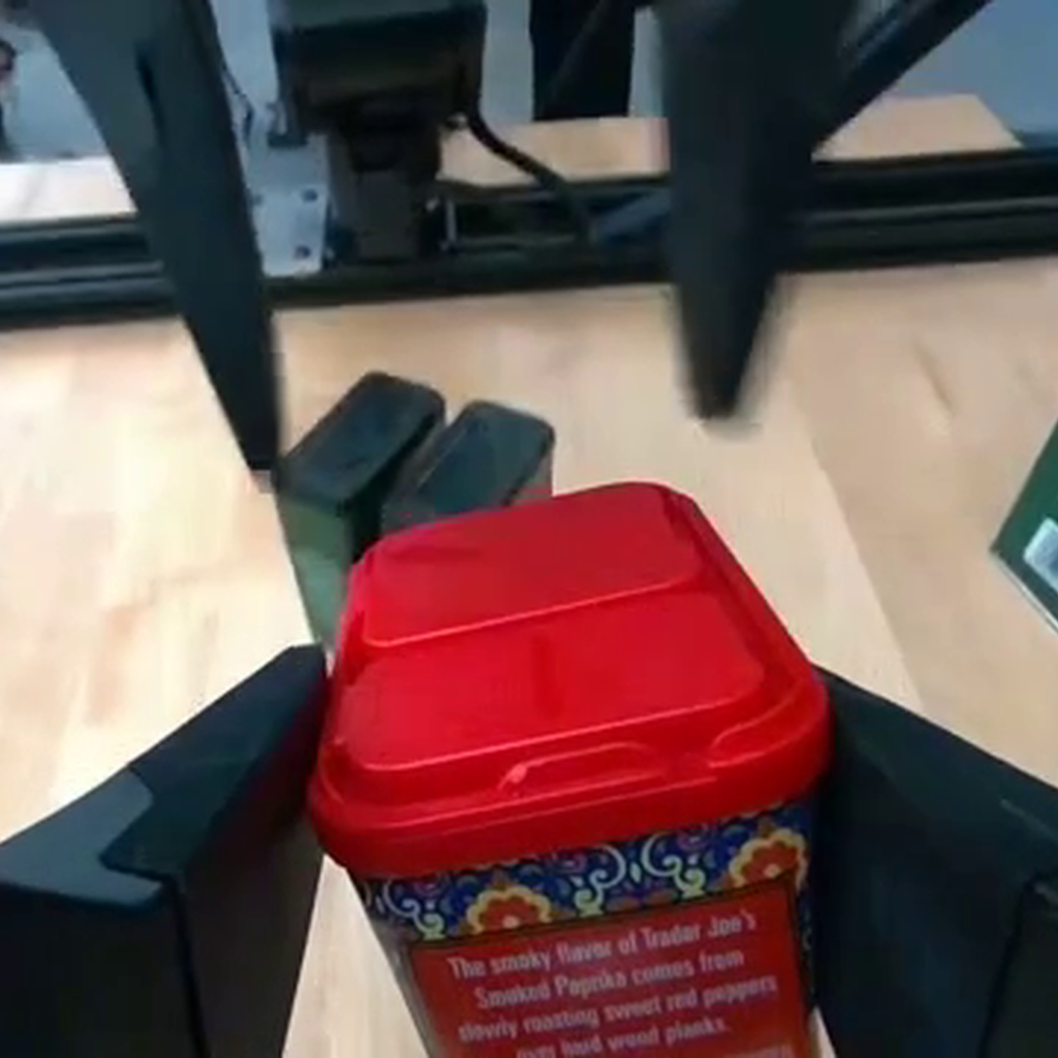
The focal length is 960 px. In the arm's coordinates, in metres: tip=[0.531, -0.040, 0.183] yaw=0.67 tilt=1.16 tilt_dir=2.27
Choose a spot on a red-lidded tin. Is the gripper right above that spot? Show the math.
Red-lidded tin: pixel (568, 780)
Where the gripper would land: (530, 705)
Gap right in the picture ≈ 0.002 m
Gap up in the picture ≈ -0.023 m
Picture right, in the arm's axes = (cos(yaw), sin(yaw)) = (cos(0.67), sin(0.67)) = (0.784, 0.621)
Picture up, in the arm's axes = (-sin(yaw), cos(yaw)) = (-0.621, 0.784)
Move = gap right · picture right + gap up · picture up = 0.002 · (0.784, 0.621) + (-0.023) · (-0.621, 0.784) = (0.016, -0.017) m
Target = tip + move = (0.531, -0.040) + (0.016, -0.017) = (0.547, -0.057) m
Distance to move = √(0.016² + (-0.017)²) = 0.023 m
Lined up (within 0.02 m)? 0.023 ≥ 0.02, so no
